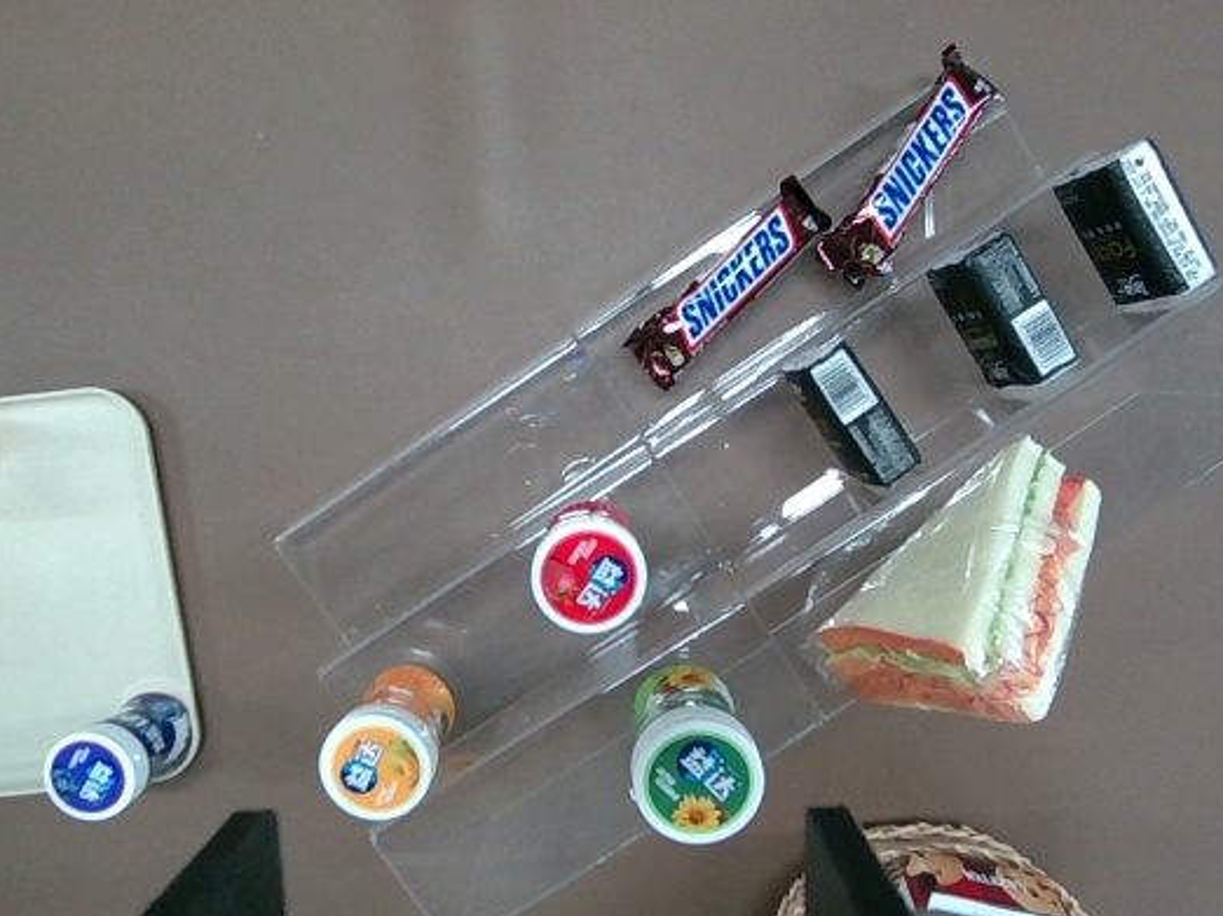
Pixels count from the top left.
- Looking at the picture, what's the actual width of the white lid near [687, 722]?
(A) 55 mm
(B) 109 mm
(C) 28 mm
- A
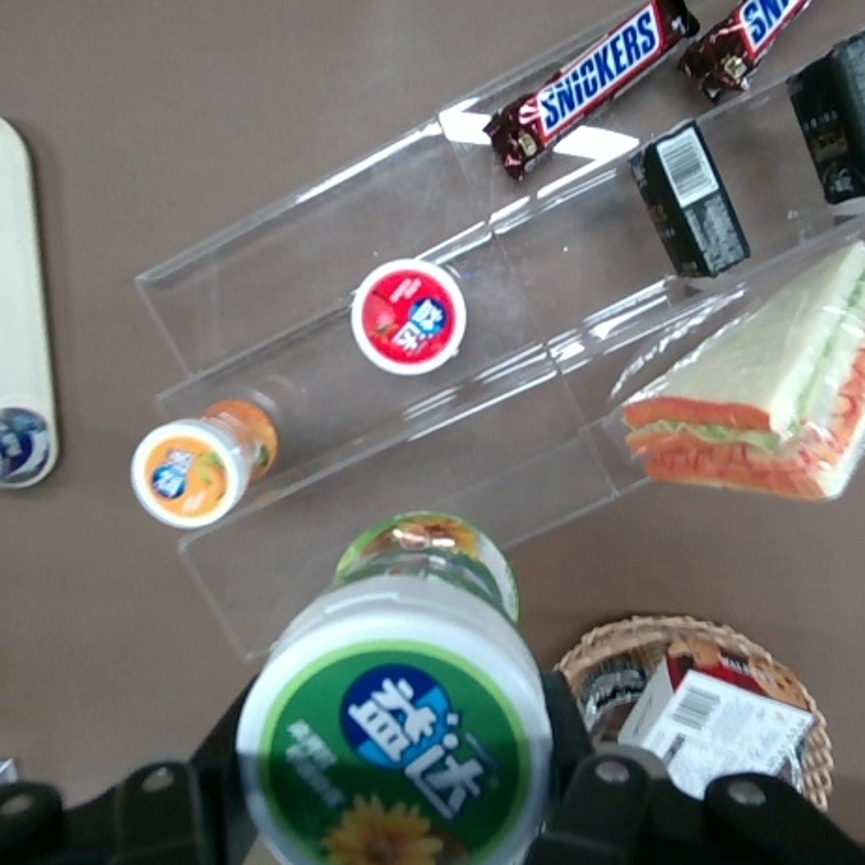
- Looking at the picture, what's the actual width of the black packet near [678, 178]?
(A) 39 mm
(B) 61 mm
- A
